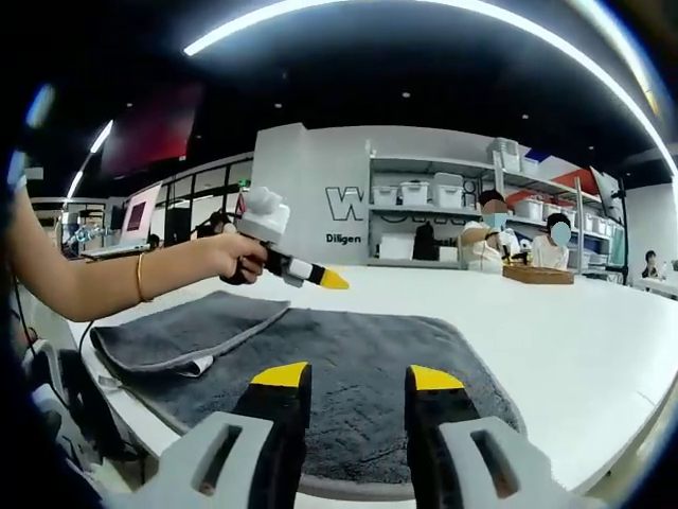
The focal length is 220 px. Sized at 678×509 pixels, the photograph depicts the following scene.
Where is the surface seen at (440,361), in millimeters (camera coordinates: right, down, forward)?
(102, 109, 225)

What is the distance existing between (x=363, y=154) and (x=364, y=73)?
117.8 centimetres

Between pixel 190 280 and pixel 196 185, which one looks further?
pixel 196 185

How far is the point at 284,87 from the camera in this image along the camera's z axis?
6.330 ft

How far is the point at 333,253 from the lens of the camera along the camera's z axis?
299.8 cm

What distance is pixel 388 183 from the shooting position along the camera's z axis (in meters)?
2.724

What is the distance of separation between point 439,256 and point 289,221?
6.422 ft

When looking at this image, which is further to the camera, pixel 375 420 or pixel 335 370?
pixel 335 370

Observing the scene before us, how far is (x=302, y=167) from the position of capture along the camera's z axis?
2.857 metres

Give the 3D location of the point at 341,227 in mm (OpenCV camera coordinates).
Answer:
(-119, -499, 2943)

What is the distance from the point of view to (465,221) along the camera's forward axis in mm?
2675

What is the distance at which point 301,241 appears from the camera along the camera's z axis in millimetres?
2963

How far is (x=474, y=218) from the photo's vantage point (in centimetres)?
254.5

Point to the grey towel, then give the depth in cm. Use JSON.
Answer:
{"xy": [350, 371], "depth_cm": 21.3}

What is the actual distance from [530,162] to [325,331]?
123.59 inches

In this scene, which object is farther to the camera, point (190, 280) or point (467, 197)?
point (467, 197)

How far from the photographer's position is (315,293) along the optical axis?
1.911ft

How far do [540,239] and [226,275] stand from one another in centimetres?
209.1
